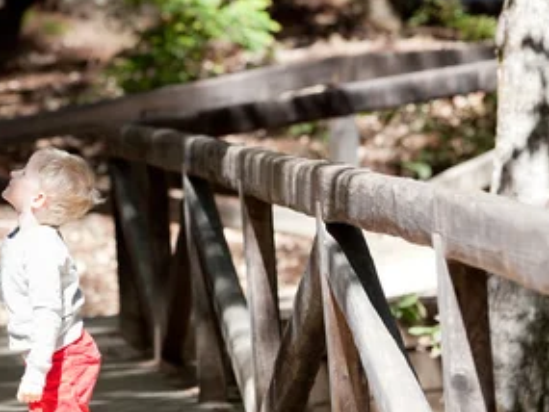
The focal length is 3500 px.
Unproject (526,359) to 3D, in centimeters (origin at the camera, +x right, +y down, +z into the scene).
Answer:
(89, 54, 1236)

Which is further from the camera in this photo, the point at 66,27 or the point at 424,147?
the point at 66,27

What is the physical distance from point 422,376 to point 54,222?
252 inches

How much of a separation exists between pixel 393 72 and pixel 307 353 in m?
12.2

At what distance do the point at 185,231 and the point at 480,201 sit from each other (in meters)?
6.11

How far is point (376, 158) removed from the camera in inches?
1014

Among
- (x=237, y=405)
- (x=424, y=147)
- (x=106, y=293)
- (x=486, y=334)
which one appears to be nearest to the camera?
(x=486, y=334)

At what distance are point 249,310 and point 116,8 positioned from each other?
18.6 metres

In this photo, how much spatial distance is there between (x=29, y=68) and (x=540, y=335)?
17.8 metres

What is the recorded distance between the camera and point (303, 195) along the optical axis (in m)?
10.3

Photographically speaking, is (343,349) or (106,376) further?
(106,376)

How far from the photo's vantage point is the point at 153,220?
15416 millimetres

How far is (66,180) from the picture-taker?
8.97 m

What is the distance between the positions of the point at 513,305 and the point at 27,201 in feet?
12.3

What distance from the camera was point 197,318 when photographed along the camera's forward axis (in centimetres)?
1356

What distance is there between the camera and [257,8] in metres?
27.5

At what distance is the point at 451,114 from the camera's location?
27.3m

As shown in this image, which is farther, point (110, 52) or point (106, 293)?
point (110, 52)

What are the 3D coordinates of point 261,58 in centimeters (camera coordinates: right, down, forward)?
(-11, -117, 2776)

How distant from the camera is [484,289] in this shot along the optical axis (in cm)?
838

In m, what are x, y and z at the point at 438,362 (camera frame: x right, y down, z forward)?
(0.72, 0.69, 15.34)

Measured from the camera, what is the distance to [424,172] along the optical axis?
24552 mm

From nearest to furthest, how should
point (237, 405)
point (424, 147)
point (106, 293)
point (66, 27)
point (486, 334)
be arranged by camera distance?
1. point (486, 334)
2. point (237, 405)
3. point (106, 293)
4. point (424, 147)
5. point (66, 27)
